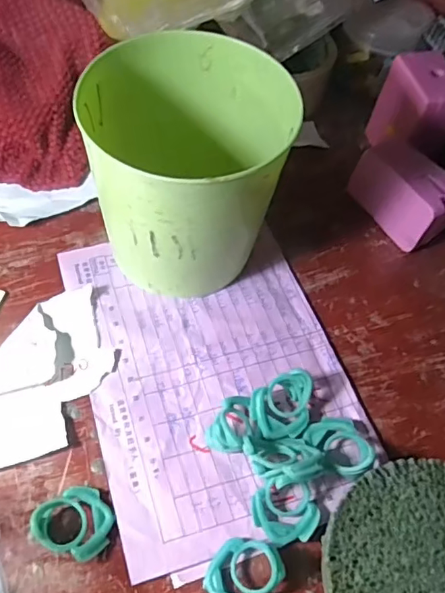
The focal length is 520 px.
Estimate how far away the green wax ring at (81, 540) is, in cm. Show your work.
Endpoints: (29, 522), (115, 522)
Real span ≈ 4.3 cm
Span in the image = 115 - 29 = 86 px
Distance from the camera = focal length · real span / span in the image = 520 · 4.3 / 86 = 26.0 cm
